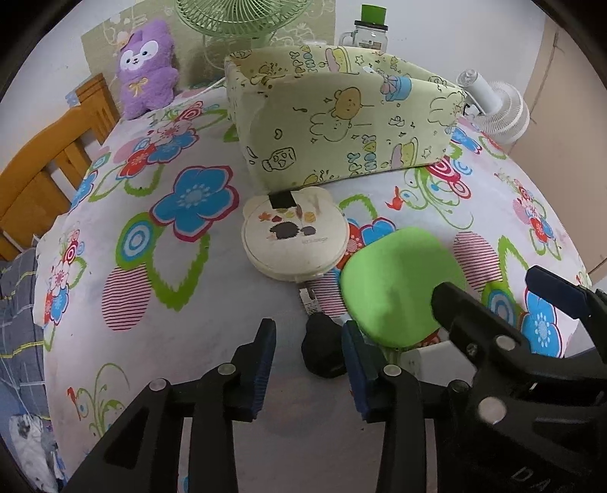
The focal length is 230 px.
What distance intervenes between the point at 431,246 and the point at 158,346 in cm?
20.4

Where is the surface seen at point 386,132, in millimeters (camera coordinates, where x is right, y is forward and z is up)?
(61, 151, 102)

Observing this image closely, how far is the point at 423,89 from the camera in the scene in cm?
11.9

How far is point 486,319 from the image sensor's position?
0.06 m

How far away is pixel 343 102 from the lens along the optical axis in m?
0.12

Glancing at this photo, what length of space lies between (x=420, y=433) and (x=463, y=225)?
191 millimetres

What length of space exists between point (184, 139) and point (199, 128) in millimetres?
28

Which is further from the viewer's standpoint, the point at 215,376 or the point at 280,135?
the point at 280,135

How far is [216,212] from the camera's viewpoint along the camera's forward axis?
0.18m

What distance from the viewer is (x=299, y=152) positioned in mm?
147

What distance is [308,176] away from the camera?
0.559 ft

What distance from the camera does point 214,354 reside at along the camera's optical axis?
126 mm

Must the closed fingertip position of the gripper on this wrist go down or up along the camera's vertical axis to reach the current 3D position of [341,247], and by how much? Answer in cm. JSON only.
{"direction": "up", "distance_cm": 4.7}

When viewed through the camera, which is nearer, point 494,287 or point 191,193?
point 494,287

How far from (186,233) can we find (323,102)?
13.8 cm

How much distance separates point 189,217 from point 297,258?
0.10 m

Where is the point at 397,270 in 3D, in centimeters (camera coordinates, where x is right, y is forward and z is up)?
(6.0, 14.6, -0.3)

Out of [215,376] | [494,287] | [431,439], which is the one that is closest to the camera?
[215,376]

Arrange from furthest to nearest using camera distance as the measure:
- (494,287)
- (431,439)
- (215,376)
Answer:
(494,287), (431,439), (215,376)

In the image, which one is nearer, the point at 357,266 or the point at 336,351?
the point at 336,351

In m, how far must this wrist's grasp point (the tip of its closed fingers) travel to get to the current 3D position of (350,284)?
0.04

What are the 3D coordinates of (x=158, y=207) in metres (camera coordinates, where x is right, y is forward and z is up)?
(-0.138, 0.181, 0.054)

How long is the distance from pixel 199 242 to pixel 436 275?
6.83 inches

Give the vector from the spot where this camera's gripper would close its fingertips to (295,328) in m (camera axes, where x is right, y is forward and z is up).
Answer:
(-0.006, 0.004, -0.003)

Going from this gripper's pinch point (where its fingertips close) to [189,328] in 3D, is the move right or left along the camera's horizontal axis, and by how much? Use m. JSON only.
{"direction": "left", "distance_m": 0.075}

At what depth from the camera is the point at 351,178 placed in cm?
19.5

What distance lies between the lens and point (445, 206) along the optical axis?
0.18m
